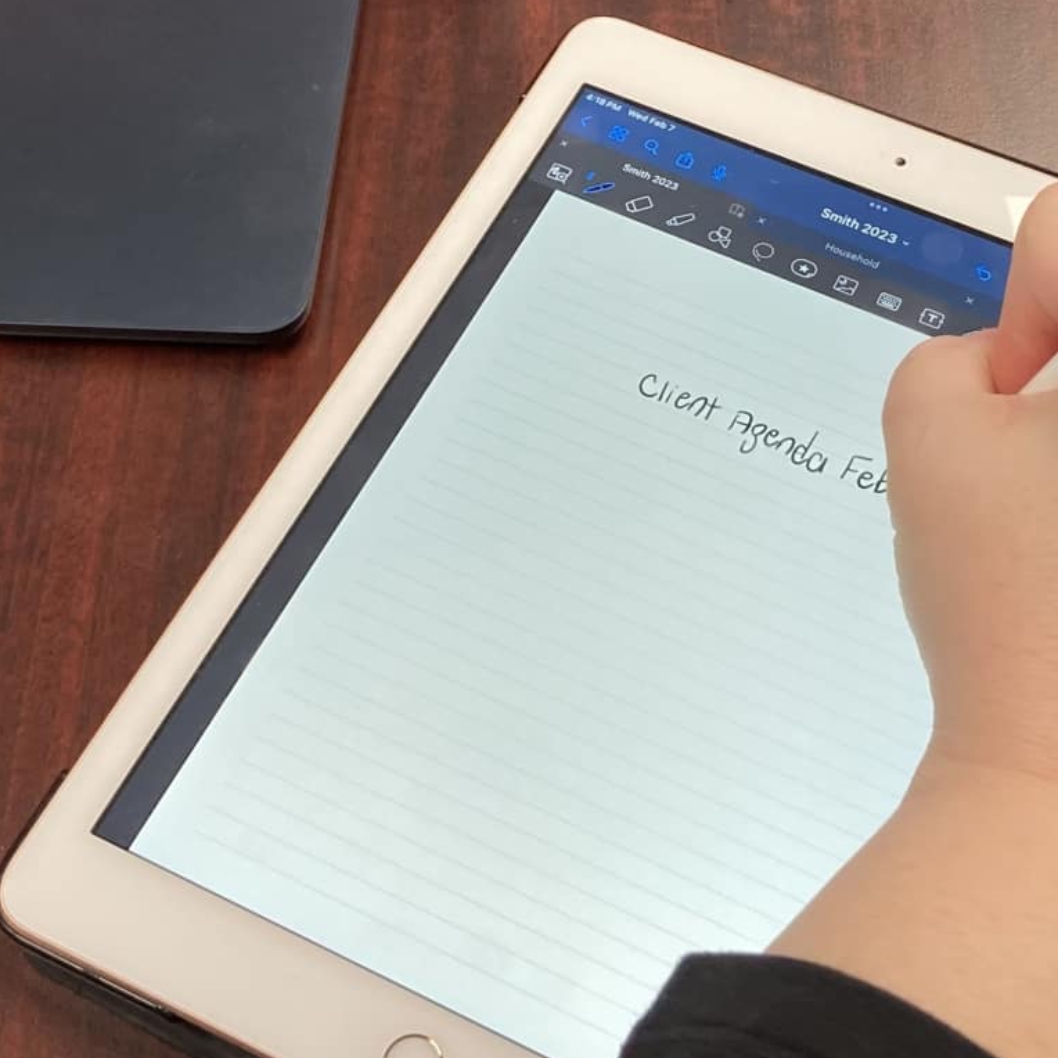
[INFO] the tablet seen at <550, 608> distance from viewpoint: 48 centimetres
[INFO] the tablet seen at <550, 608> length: 22 centimetres
